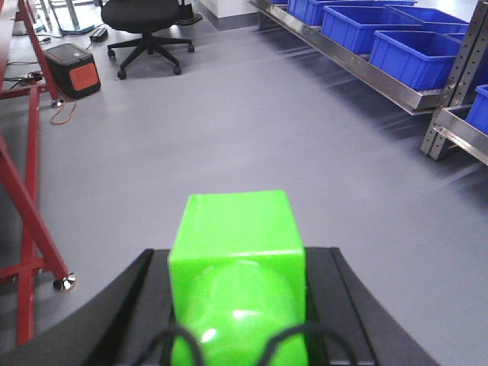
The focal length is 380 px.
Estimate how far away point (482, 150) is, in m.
1.425
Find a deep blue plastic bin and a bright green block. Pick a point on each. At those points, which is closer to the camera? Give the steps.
Deep blue plastic bin: pixel (446, 24), depth ~ 200.7 cm
Bright green block: pixel (238, 255), depth ~ 9.3 cm
Comparison: 9.3 < 200.7
Closer: bright green block
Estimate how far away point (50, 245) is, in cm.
120.2
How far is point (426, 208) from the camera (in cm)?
162.8
